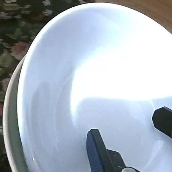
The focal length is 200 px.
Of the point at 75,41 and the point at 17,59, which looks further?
the point at 17,59

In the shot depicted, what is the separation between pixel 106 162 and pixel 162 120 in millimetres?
75

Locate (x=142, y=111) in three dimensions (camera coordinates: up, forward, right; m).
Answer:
(-0.020, 0.155, 0.047)

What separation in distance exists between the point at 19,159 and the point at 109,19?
103 millimetres

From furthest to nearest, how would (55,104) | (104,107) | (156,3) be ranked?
(156,3)
(104,107)
(55,104)

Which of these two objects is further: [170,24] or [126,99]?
[170,24]

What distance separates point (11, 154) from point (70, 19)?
7.8cm

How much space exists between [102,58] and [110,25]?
0.026 metres

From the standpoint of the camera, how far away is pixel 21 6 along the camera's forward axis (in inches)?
10.52

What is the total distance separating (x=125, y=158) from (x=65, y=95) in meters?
0.064

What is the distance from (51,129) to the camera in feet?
0.348

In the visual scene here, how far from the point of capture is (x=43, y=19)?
311 mm

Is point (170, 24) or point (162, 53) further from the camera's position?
point (170, 24)

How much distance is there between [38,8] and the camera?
28.3cm

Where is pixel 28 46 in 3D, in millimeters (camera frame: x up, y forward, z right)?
(65, 301, -91)

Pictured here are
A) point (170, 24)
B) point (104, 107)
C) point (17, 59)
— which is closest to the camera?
point (104, 107)

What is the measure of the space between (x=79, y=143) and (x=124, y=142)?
38mm

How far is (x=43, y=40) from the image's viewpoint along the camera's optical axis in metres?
0.093

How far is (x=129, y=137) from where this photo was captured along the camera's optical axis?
0.470 feet

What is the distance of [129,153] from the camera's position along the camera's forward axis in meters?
0.138

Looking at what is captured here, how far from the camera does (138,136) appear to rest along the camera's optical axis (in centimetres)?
14.7

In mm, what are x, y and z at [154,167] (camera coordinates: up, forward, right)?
(-63, 138, 55)

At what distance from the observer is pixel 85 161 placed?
12.0cm
